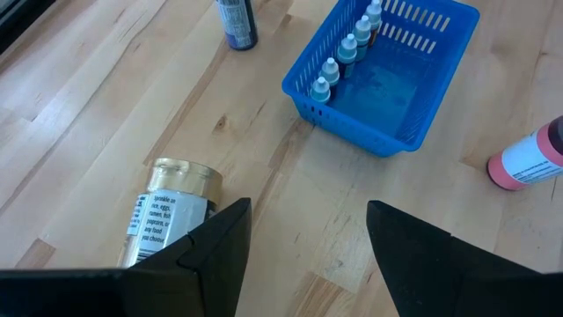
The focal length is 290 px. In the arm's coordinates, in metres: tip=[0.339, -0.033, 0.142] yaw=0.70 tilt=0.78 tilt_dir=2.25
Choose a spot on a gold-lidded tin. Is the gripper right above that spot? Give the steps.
Gold-lidded tin: at (177, 205)
Going straight down, the gripper lands at: (293, 253)
Offset right in the picture ≈ -0.081 m
Offset up in the picture ≈ 0.025 m
Picture right, in the arm's axes = (cos(yaw), sin(yaw)) = (cos(0.70), sin(0.70)) = (0.765, 0.644)
Picture up, in the arm's axes = (-sin(yaw), cos(yaw)) = (-0.644, 0.765)
Move = offset right × picture right + offset up × picture up = -0.081 × (0.765, 0.644) + 0.025 × (-0.644, 0.765) = (-0.078, -0.033) m
New position = tip + move = (0.339, -0.033) + (-0.078, -0.033) = (0.261, -0.066) m
Length of the move = √((-0.078)² + (-0.033)²) = 0.085 m
Lined up (within 0.02 m)? 0.085 ≥ 0.02, so no
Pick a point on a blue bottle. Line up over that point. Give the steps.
Blue bottle: at (231, 14)
Going straight down, the gripper lands at: (293, 253)
Offset right in the picture ≈ -0.057 m
Offset up in the picture ≈ 0.201 m
Picture right, in the arm's axes = (cos(yaw), sin(yaw)) = (cos(0.70), sin(0.70)) = (0.765, 0.644)
Picture up, in the arm's axes = (-sin(yaw), cos(yaw)) = (-0.644, 0.765)
Move = offset right × picture right + offset up × picture up = -0.057 × (0.765, 0.644) + 0.201 × (-0.644, 0.765) = (-0.173, 0.117) m
New position = tip + move = (0.339, -0.033) + (-0.173, 0.117) = (0.166, 0.084) m
Length of the move = √((-0.173)² + 0.117²) = 0.209 m
Already lined up (within 0.02 m)? 0.209 ≥ 0.02, so no
